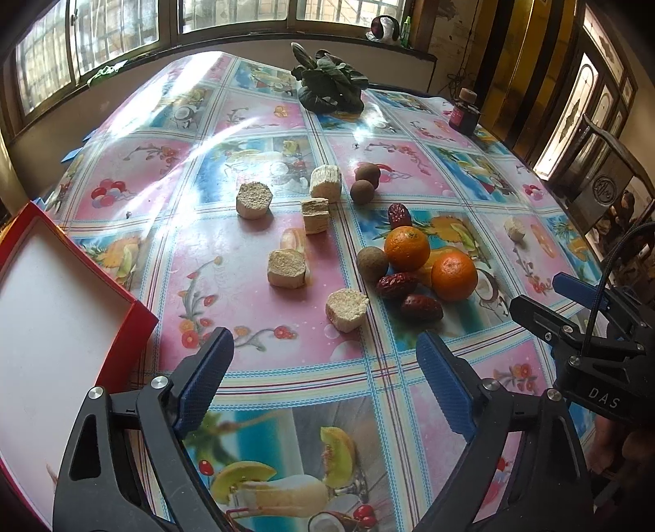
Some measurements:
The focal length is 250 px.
Query: Edge to edge, how wide is the tan crumbly chunk at pixel 346,305?
a: 23 mm b: 45 mm c: 91 mm
Result: a: 23 mm
Query: From the camera, how far is the dark jar?
a: 698 mm b: 365 mm
Result: b: 365 mm
Query: Which is the far one, the dark leafy plant or the tan crumbly chunk at pixel 346,305?
a: the tan crumbly chunk b: the dark leafy plant
Result: b: the dark leafy plant
